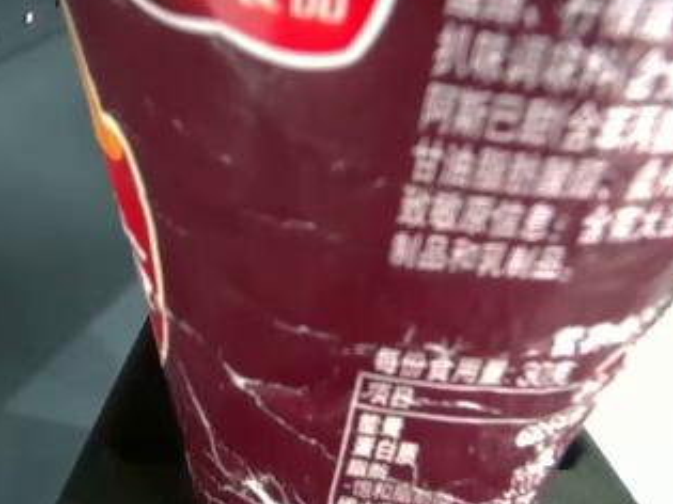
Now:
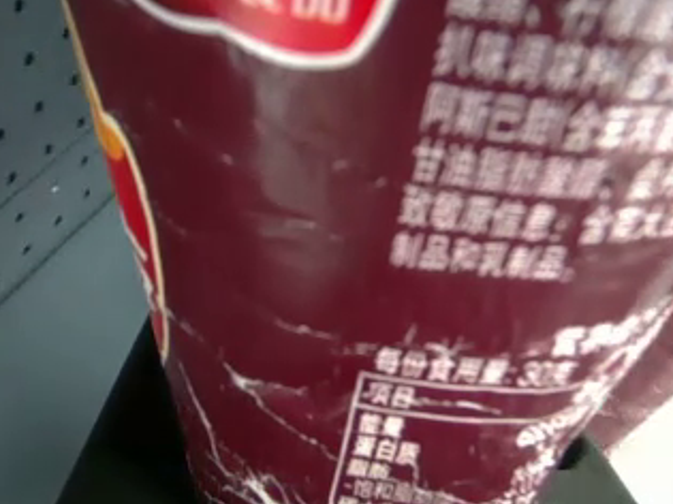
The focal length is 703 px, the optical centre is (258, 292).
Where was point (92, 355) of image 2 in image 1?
[24, 157]
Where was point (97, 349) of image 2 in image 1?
[30, 153]
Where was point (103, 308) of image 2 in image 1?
[43, 125]
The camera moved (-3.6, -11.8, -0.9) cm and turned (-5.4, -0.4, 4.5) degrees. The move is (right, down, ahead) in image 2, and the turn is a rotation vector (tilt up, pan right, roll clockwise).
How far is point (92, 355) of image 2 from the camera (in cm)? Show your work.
Match in image 1: (24, 157)
Lens distortion: small
With the camera's turn undone = (24, 157) rotated by (5.4, 0.4, -4.5) degrees = (12, 106)
Disparity in y = 106 - 355 = -249 px
Pixels from centre = 106 - 292 = -186 px
Depth = (focal length * move down - pixels from centre * move ahead) / disparity = (703 * (-11.8) - (-186) * (-0.9)) / (-249) = (-8295.4 - 167.4) / (-249) = -8462.8 / (-249) = 34.0 cm
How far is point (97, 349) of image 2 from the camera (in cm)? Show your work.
Match in image 1: (30, 153)
Lens distortion: small
With the camera's turn undone = (30, 153) rotated by (5.4, 0.4, -4.5) degrees = (17, 102)
Disparity in y = 102 - 349 = -247 px
Pixels from centre = 102 - 292 = -190 px
Depth = (focal length * move down - pixels from centre * move ahead) / disparity = (703 * (-11.8) - (-190) * (-0.9)) / (-247) = (-8295.4 - 171) / (-247) = -8466.4 / (-247) = 34.3 cm
